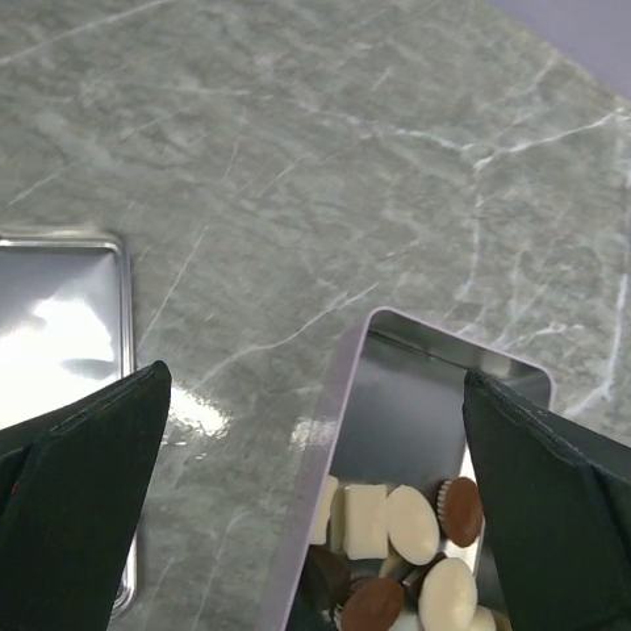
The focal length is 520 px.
**Question:** how much further does the gripper need to advance to be level with the chocolate located at (458,505)
A rough figure will do.
**Answer:** 2 cm more.

**Question:** Along the approach axis only, how far from the fingertips to the small metal tin located at (25,312)? A rough figure will do.
**Answer:** The small metal tin located at (25,312) is 9 cm ahead.

**Question:** lateral delta fingertips to the small metal tin located at (25,312)
A rough figure will do.
**Answer:** Should be 15 cm left.

